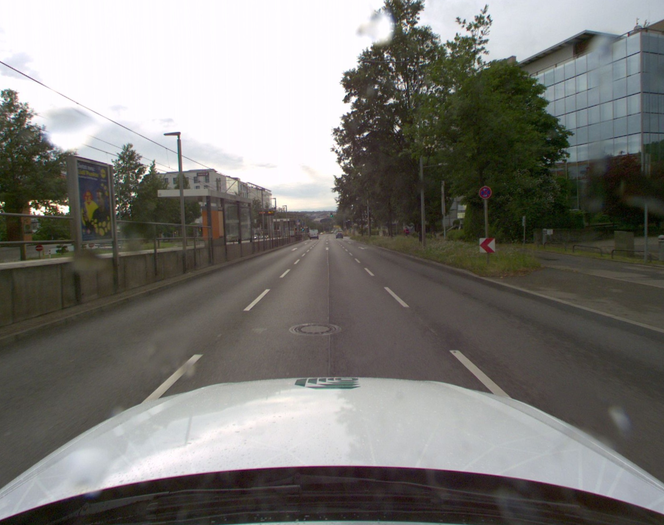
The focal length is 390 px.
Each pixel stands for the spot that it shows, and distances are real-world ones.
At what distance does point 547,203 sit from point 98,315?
27061mm

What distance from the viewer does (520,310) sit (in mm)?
7604

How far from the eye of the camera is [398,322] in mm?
6778

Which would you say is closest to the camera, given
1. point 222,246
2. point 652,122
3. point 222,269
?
point 222,269

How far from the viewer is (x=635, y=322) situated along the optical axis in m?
6.43

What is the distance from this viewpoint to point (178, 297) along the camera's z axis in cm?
957

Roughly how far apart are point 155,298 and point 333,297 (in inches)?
173

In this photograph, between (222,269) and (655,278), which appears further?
(222,269)

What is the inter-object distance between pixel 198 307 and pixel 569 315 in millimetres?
7158

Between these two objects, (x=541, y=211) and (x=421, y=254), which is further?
(x=541, y=211)

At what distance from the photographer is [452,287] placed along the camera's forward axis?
10600mm

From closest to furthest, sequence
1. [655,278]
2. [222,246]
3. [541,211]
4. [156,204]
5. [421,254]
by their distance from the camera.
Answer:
[655,278], [222,246], [421,254], [541,211], [156,204]

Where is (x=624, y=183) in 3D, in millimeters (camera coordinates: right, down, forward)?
(23552, -6396, 31616)

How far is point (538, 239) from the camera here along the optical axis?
85.0 ft

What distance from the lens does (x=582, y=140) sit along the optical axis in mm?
40739

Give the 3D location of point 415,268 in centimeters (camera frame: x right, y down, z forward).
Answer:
(340, 19, 1617)

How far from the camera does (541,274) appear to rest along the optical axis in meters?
12.6

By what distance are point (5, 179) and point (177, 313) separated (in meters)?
30.5

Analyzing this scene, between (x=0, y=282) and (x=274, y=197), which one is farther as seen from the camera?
(x=274, y=197)

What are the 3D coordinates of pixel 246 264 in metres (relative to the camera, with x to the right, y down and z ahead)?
(-4.41, 0.04, 19.73)

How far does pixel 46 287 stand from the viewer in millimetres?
7255

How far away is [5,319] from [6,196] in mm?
28964

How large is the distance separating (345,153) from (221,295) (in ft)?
61.8
